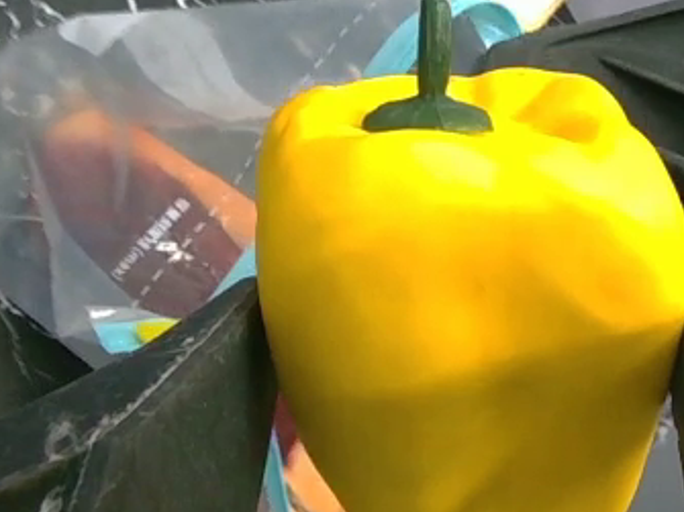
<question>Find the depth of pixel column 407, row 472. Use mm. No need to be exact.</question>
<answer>About 136 mm</answer>
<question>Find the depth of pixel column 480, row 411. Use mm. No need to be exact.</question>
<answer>About 129 mm</answer>
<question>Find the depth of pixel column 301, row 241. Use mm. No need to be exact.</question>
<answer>About 124 mm</answer>
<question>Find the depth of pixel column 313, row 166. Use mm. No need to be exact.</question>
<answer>About 124 mm</answer>
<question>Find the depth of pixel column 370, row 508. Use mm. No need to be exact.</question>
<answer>About 143 mm</answer>
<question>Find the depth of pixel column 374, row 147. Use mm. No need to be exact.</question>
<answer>About 120 mm</answer>
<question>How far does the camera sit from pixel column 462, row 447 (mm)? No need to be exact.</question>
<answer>About 132 mm</answer>
